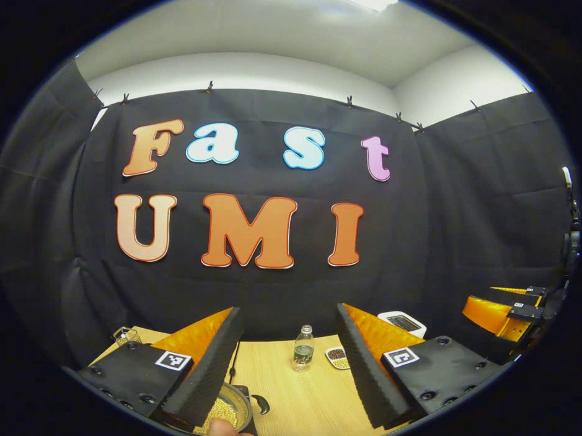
the spot at <381, 179> vs the spot at <170, 264>, which is further away

Given the spot at <381, 179> and the spot at <170, 264>, the farther one from the lens is the spot at <381, 179>.

How much distance separates the camera from the spot at <257, 79>? Measure in centimeters.

Along the camera's viewing axis, the spot at <257, 79> is 113.0 cm out.

Estimate depth: the spot at <139, 259>. Measure in centimeters.

Measured from the camera, the spot at <139, 259> is 62.6 cm away.

What is the true 3D distance from the spot at <234, 301> to the spot at <354, 354>? Measure in centimeters.

The actual distance between the spot at <234, 301> and the spot at <354, 354> is close to 72.4 cm.

Find the distance between the spot at <354, 354> and the camera. Measure in centimeters.

Seen from the camera, the spot at <354, 354> lies at a depth of 8.5 cm.

Is the gap between the camera and the spot at <234, 301> smaller than 50 cm?

no

How far away does the spot at <137, 112> sit from the point where this was shot? Measure in centimeters.

The distance between the lens and the spot at <137, 112> is 65.0 cm.

How far does the spot at <170, 264> sit from the spot at <257, 79>? Measure in centimeters.

Going straight from the spot at <257, 79> to the spot at <170, 264> covers 149.4 cm.

